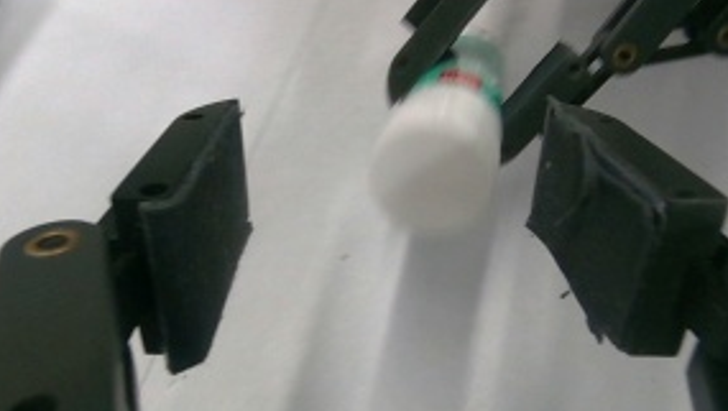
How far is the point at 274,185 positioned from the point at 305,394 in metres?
0.068

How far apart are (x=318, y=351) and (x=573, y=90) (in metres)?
0.103

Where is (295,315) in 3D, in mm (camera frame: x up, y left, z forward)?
(-33, 21, 169)

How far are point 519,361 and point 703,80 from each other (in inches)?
5.55

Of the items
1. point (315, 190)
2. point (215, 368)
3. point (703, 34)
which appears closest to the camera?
point (703, 34)

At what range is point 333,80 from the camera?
205 mm

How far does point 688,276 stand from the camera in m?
0.080

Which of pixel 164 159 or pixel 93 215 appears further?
pixel 93 215

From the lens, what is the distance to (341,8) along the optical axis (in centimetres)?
21.9

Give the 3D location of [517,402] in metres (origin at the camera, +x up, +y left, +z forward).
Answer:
(-0.058, -0.045, 0.165)

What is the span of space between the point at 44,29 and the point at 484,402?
20.2 centimetres

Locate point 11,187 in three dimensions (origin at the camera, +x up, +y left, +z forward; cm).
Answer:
(0.6, 11.5, 17.6)

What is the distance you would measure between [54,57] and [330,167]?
11.0 cm

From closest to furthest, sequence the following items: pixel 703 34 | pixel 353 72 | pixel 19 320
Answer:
1. pixel 19 320
2. pixel 703 34
3. pixel 353 72

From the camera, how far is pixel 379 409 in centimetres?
16.1

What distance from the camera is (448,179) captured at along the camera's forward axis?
0.142 m

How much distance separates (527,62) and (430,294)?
0.334 ft

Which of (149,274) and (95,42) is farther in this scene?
(95,42)

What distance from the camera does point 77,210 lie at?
6.90 inches

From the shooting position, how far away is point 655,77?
0.717 ft

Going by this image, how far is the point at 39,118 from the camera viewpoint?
0.187 metres

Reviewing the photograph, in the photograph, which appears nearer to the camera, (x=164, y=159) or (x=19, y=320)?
(x=19, y=320)

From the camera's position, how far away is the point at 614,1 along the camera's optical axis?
0.759ft
